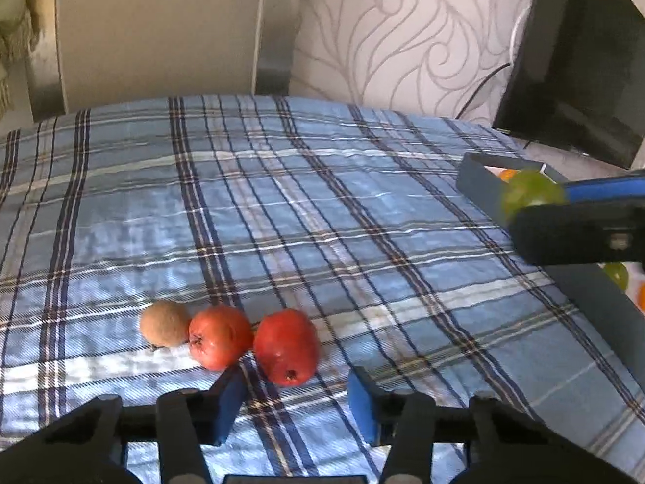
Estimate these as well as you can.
To bring the dark TV to the red fruit at <287, 341>, is the motion to the right or to the left in the image?
=> left
Getting the red fruit at <287, 341> to the green fruit at <530, 188> means moving it which way on screen, right or left?
=> right
Seen from the wrist camera, is moving the plaid cloth at <47, 234> toward the green fruit at <530, 188> a move to the right or to the left?
=> right
Is the gripper opening of 5 centimeters wide enough to fit around the red fruit at <287, 341>? Return a boolean.
=> true
If someone dragged the dark TV to the green fruit at <530, 188>, would that drag bring the object closer to the camera or farther from it?
=> closer
From the camera's point of view, does the dark TV need to move closer or farther to get to the red fruit at <287, 341>?
=> closer
In the image, is the dark TV up or down from the green fruit at <530, 188>?
=> up
